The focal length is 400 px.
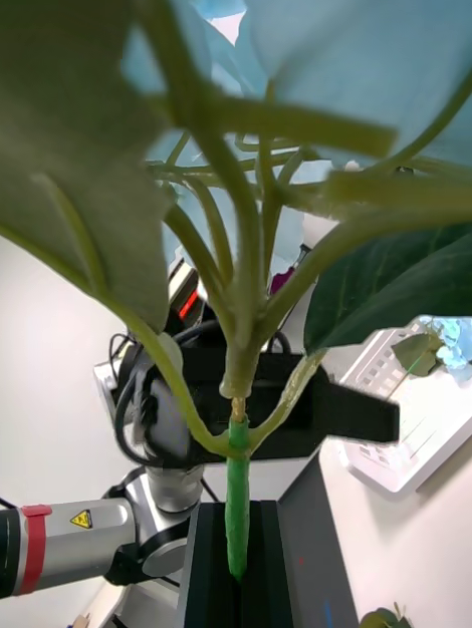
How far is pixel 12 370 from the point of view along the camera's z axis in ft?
8.159

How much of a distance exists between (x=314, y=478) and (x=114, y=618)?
148.0cm

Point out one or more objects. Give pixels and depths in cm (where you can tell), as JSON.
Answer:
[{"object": "plain pale wall", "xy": [43, 397], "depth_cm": 250.6}, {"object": "blue flower stem", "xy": [236, 518]}]

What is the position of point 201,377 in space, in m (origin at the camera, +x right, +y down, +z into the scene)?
(-0.019, 0.036, 0.220)

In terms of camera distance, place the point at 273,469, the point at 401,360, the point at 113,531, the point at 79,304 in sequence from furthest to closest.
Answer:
the point at 273,469 > the point at 79,304 > the point at 401,360 > the point at 113,531

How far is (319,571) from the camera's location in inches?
78.06

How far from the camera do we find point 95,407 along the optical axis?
2.518 m

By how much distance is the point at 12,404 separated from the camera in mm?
2500

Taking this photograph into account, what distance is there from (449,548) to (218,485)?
2334 millimetres

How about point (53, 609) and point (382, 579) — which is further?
point (53, 609)

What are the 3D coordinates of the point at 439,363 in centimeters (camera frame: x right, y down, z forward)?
(38.7, 9.5, 75.2)

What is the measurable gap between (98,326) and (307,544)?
1.780 m

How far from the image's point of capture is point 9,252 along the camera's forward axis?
2414mm

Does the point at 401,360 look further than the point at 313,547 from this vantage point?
No

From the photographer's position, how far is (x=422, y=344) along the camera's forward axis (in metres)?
0.746

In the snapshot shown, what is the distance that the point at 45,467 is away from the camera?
255.0 cm

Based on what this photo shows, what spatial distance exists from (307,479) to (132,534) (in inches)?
91.87

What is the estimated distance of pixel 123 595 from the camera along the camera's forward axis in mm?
2350
